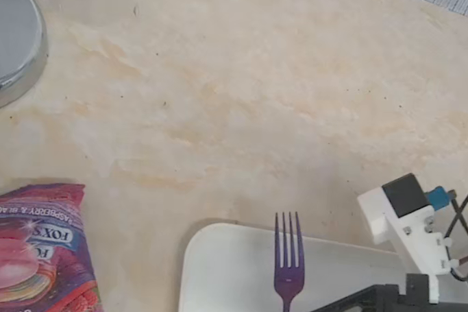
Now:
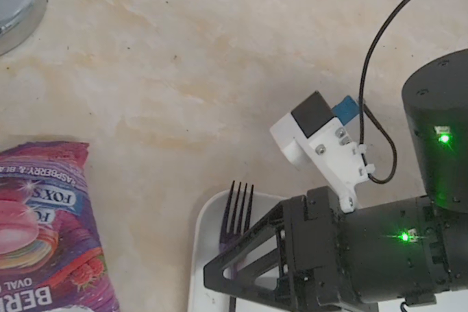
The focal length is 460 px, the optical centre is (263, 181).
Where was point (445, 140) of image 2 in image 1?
moved
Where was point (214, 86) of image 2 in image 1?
[200, 130]
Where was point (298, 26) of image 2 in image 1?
[278, 73]
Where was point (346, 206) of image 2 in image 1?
moved
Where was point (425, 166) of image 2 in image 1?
moved
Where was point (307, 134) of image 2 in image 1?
moved
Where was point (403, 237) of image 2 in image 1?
moved
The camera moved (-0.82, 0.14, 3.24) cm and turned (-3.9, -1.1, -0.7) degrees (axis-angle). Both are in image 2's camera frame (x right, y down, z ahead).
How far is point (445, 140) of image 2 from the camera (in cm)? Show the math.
Same point in image 1: it moved, so can't triangulate
Estimated depth: about 20.4 cm
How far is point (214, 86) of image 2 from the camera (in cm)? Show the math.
Same point in image 1: (200, 130)
Lens distortion: small, but non-square pixels can throw off triangulation
Estimated depth: about 40.9 cm
